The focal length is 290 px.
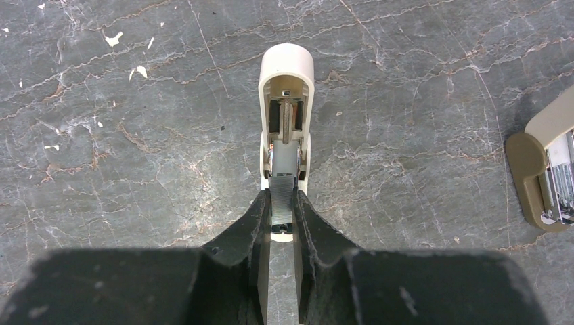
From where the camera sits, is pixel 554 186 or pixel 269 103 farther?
pixel 554 186

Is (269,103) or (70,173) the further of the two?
(70,173)

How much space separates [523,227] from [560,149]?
5.4cm

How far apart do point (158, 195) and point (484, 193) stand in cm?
20.3

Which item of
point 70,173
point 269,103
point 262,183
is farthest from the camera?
point 70,173

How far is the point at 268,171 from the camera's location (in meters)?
0.156

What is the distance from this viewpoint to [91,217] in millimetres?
184

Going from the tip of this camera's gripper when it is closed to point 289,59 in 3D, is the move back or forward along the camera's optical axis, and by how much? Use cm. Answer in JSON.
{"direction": "back", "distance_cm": 4.0}

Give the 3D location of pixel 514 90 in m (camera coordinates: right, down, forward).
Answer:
(0.138, -0.044, 0.175)

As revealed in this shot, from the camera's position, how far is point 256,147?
7.06 inches

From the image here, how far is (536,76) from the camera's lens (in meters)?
0.175

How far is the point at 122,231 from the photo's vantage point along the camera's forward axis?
18.4 cm

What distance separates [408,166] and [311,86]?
9.8 cm

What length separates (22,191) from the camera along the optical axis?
0.183 metres

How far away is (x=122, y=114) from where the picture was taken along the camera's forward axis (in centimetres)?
17.8

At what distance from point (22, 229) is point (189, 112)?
0.131 metres

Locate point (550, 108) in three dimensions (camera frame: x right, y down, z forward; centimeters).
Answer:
(13.0, -2.7, 14.2)

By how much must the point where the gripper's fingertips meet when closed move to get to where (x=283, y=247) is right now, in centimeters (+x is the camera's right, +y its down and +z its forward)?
(0.0, 3.6, 3.4)

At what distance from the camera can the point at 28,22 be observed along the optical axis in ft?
0.573

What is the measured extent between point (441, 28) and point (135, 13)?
18.3 cm

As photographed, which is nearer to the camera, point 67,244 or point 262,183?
point 262,183

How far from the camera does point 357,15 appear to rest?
0.567 ft

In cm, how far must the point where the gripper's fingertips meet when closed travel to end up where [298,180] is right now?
2.3

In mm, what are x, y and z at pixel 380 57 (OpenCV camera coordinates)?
(57, -63, 175)

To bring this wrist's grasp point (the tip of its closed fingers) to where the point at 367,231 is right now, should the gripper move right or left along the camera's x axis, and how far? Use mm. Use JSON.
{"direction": "right", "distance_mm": 53}

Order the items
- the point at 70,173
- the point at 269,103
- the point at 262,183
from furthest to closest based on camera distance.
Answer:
the point at 70,173 > the point at 262,183 > the point at 269,103

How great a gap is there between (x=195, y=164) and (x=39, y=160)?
98 mm
